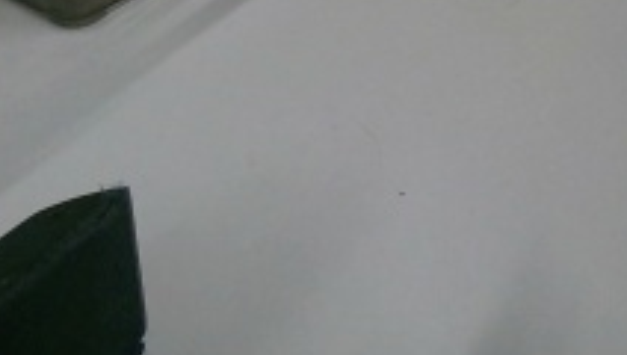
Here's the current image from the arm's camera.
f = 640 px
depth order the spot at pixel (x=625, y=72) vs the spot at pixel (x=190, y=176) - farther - the spot at pixel (x=625, y=72)
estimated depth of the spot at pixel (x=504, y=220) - 17.9 cm
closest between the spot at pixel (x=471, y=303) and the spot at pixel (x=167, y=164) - the spot at pixel (x=471, y=303)
